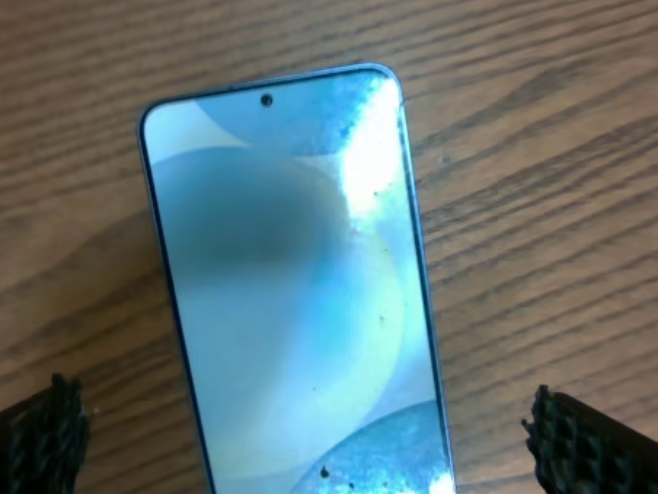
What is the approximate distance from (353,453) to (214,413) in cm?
4.4

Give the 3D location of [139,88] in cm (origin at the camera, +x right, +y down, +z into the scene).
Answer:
(-5.6, -4.7, 13.7)

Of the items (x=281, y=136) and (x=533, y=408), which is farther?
(x=533, y=408)

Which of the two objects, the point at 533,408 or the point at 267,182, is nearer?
the point at 267,182

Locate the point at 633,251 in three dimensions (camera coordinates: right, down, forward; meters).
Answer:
(0.098, 0.001, 0.155)

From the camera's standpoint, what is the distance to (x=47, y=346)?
0.469ft

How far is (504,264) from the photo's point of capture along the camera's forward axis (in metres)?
0.152

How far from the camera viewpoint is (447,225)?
0.149m

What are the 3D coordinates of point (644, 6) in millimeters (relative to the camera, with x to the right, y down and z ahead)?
(97, -74, 147)

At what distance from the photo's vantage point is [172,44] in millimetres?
137

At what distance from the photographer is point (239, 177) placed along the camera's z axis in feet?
0.439

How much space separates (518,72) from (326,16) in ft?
0.200

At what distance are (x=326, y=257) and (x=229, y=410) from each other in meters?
0.054

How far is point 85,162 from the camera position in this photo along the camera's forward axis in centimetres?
13.8

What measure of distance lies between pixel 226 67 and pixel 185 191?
0.039 meters

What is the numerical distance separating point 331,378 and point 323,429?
0.016 metres

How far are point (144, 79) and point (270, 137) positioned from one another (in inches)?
1.66

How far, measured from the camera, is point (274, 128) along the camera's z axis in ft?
0.437

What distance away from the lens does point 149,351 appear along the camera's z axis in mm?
146

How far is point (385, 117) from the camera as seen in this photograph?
135mm
